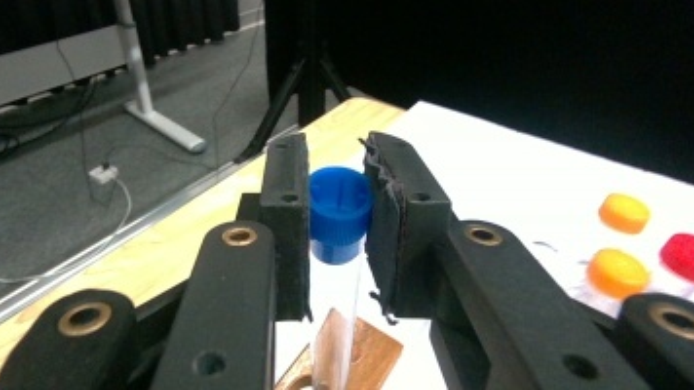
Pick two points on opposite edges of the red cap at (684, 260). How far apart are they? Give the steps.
Real size ~ 1.9 cm
Opposite edges: (684, 233), (684, 277)
Size in the image = 277 - 233 = 44 px
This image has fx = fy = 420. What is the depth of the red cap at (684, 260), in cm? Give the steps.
Depth = focal length * real size / size in the image = 420 * 1.9 / 44 = 18.1 cm
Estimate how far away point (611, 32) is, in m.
0.818
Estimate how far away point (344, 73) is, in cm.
146.3
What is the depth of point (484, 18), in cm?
99.8
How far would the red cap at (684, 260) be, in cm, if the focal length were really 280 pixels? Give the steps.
Depth = focal length * real size / size in the image = 280 * 1.9 / 44 = 12.1 cm
